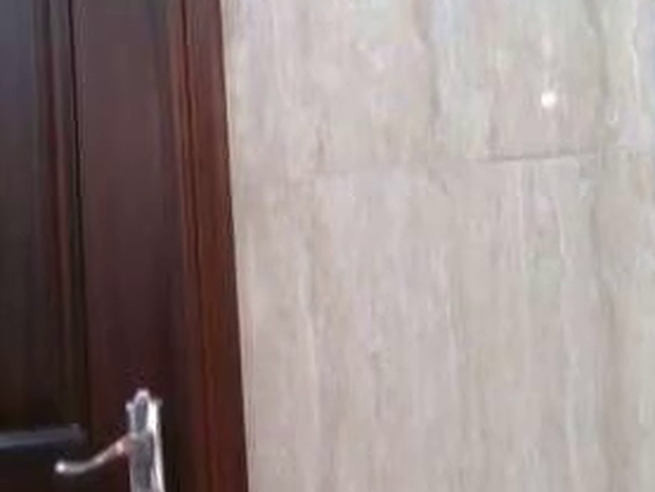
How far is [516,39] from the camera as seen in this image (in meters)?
0.93

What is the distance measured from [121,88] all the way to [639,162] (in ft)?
2.00

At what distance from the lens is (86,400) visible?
899 millimetres

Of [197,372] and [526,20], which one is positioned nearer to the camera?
[197,372]

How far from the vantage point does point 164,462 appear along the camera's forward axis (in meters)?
0.89

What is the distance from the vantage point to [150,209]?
93.1 centimetres

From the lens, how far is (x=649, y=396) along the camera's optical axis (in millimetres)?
901

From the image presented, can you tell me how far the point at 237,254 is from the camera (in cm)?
85.2

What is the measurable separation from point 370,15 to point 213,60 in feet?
0.60

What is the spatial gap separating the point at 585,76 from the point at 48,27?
2.094ft

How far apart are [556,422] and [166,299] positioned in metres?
0.46

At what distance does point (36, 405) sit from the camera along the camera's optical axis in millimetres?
891

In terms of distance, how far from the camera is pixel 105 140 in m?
0.94

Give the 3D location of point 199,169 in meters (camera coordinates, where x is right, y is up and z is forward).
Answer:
(-0.139, 0.063, 0.840)

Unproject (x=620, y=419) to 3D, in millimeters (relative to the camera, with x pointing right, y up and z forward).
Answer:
(323, -146, 893)

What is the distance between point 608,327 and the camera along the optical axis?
903mm

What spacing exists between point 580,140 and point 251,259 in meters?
0.39

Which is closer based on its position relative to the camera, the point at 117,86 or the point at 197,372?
the point at 197,372

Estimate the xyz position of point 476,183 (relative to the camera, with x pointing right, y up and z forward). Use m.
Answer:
(0.165, 0.052, 0.900)

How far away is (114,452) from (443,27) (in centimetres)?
53.1
